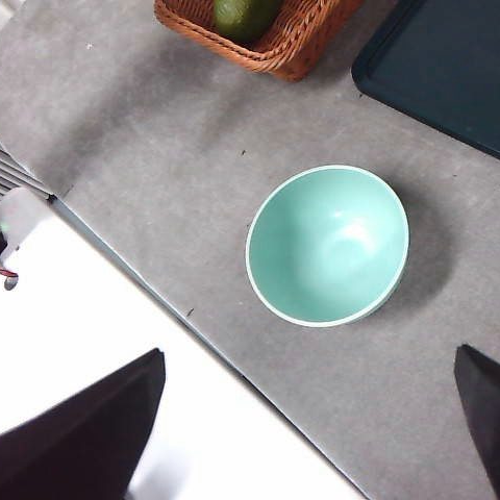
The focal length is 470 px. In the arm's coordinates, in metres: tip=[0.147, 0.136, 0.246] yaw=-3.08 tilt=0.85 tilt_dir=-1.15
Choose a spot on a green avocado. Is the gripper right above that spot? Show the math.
Green avocado: pixel (243, 21)
Going straight down, the gripper lands at: (435, 419)
Error right in the picture ≈ -0.138 m
Error up in the picture ≈ 0.362 m
Picture right, in the arm's axes = (cos(yaw), sin(yaw)) = (cos(-3.08), sin(-3.08)) = (-0.998, -0.062)
Picture up, in the arm's axes = (-sin(yaw), cos(yaw)) = (0.062, -0.998)
Move = error right × picture right + error up × picture up = -0.138 × (-0.998, -0.062) + 0.362 × (0.062, -0.998) = (0.160, -0.353) m
New position = tip + move = (0.147, 0.136) + (0.160, -0.353) = (0.307, -0.217) m
Distance to move = √(0.160² + (-0.353)²) = 0.388 m
Lined up (within 0.02 m)? 0.388 ≥ 0.02, so no
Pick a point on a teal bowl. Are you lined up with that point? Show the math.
Teal bowl: pixel (328, 234)
Going straight down, the gripper lands at: (435, 419)
Error right in the picture ≈ -0.069 m
Error up in the picture ≈ 0.144 m
Picture right, in the arm's axes = (cos(yaw), sin(yaw)) = (cos(-3.08), sin(-3.08)) = (-0.998, -0.062)
Picture up, in the arm's axes = (-sin(yaw), cos(yaw)) = (0.062, -0.998)
Move = error right × picture right + error up × picture up = -0.069 × (-0.998, -0.062) + 0.144 × (0.062, -0.998) = (0.078, -0.139) m
New position = tip + move = (0.147, 0.136) + (0.078, -0.139) = (0.225, -0.003) m
Distance to move = √(0.078² + (-0.139)²) = 0.159 m
Lined up (within 0.02 m)? 0.159 ≥ 0.02, so no
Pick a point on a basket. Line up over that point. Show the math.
Basket: pixel (286, 52)
Going straight down, the gripper lands at: (435, 419)
Error right in the picture ≈ -0.084 m
Error up in the picture ≈ 0.290 m
Picture right, in the arm's axes = (cos(yaw), sin(yaw)) = (cos(-3.08), sin(-3.08)) = (-0.998, -0.062)
Picture up, in the arm's axes = (-sin(yaw), cos(yaw)) = (0.062, -0.998)
Move = error right × picture right + error up × picture up = -0.084 × (-0.998, -0.062) + 0.290 × (0.062, -0.998) = (0.102, -0.284) m
New position = tip + move = (0.147, 0.136) + (0.102, -0.284) = (0.249, -0.148) m
Distance to move = √(0.102² + (-0.284)²) = 0.302 m
Lined up already (within 0.02 m)? 0.302 ≥ 0.02, so no
